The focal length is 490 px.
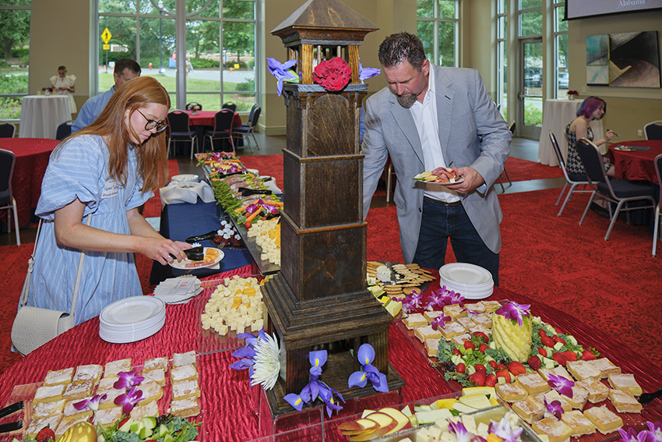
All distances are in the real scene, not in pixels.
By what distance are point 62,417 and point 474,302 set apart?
46.4 inches

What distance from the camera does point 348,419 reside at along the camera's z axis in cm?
86

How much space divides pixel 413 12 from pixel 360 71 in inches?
453

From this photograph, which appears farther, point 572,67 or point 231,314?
point 572,67

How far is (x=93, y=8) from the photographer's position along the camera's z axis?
12.3m

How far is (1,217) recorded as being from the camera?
4910mm

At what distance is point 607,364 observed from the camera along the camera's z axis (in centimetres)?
120

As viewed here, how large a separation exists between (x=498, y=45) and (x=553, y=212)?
9015 mm

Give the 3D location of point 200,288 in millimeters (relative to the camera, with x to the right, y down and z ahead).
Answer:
(-443, 230, 1664)

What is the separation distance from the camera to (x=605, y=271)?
4.00 meters

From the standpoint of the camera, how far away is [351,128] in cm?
102

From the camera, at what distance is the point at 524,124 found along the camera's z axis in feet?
42.2

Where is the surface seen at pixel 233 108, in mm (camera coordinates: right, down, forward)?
(-2237, -2567, 11219)

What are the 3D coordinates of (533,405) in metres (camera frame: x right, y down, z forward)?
(0.43, 0.39, 1.04)

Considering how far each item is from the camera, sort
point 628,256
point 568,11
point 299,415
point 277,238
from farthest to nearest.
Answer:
point 568,11 > point 628,256 > point 277,238 > point 299,415

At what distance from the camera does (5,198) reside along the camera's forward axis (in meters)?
4.46

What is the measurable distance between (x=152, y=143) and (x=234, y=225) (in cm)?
99

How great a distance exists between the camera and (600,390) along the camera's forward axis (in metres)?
1.09

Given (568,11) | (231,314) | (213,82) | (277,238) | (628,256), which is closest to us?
(231,314)

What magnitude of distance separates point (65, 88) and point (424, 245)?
38.7 feet

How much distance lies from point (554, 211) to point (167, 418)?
18.6 feet

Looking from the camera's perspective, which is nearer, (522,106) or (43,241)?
(43,241)

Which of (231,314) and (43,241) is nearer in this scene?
(231,314)
